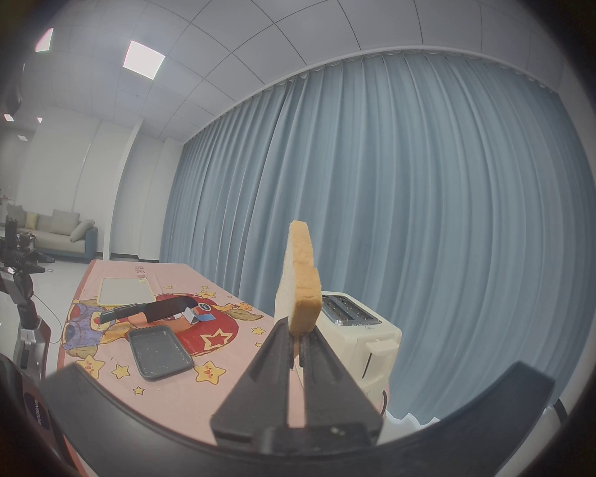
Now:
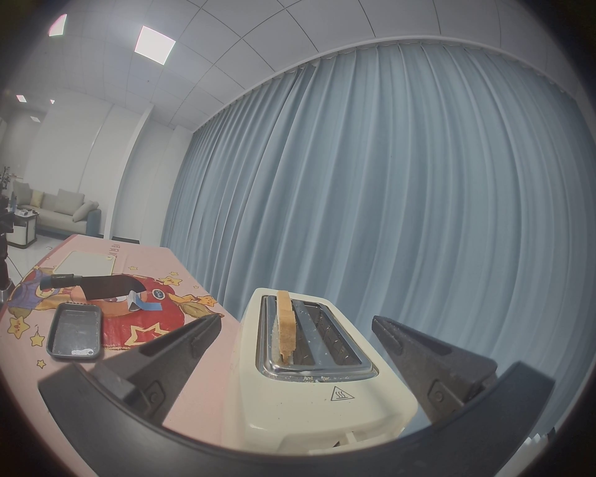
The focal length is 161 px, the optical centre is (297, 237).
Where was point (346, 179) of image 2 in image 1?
[342, 192]
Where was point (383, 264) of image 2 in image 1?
[377, 262]
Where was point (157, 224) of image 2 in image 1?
[155, 237]
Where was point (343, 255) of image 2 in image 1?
[344, 257]
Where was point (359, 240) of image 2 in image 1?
[357, 244]
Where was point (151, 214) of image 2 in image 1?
[148, 228]
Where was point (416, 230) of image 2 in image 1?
[402, 233]
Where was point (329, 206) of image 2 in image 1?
[329, 216]
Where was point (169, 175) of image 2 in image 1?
[163, 188]
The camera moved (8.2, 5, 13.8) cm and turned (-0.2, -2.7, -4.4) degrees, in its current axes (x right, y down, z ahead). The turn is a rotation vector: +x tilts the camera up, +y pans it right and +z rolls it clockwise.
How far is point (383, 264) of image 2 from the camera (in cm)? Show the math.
In image 1: (377, 262)
Lens distortion: too large to triangulate
Depth ≈ 62.3 cm
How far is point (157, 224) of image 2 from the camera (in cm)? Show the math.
In image 1: (155, 237)
Lens distortion: too large to triangulate
Depth ≈ 283.4 cm
